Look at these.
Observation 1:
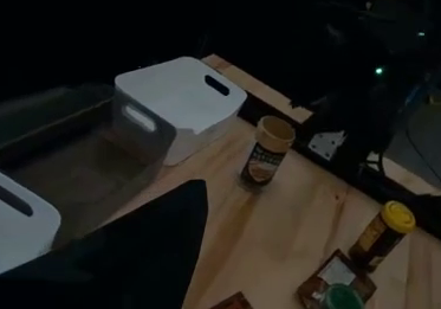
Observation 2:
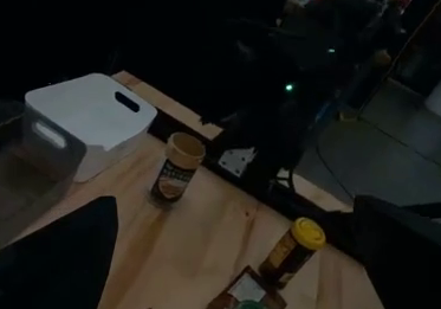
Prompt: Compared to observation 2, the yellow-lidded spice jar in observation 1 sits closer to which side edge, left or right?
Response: right

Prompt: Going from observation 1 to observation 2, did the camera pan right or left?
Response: right

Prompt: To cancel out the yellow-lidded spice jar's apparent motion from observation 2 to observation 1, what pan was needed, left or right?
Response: right

